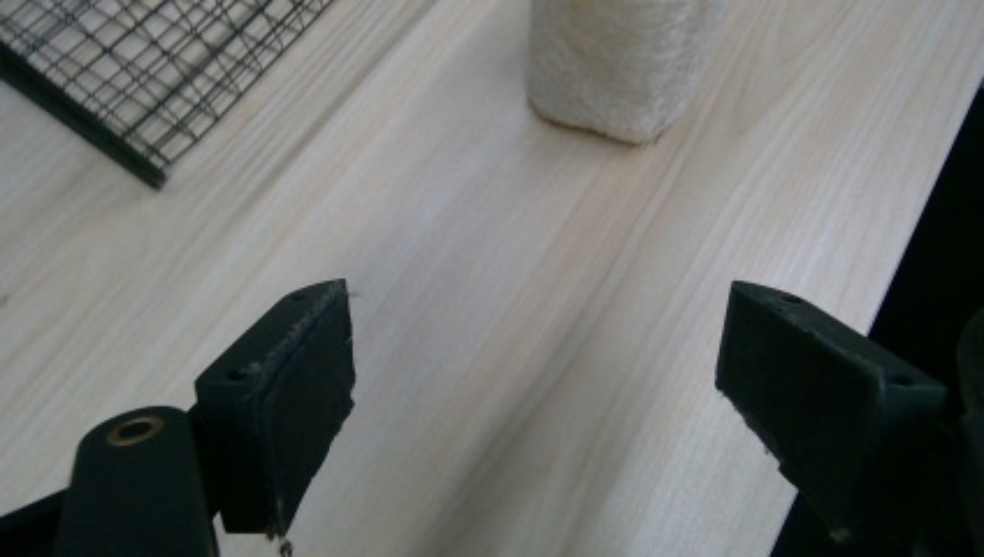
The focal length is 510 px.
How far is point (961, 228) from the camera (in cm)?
19.0
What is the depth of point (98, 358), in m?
0.17
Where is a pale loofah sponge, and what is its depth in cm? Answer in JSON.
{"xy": [620, 52], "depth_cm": 14.6}
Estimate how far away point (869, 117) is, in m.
0.19
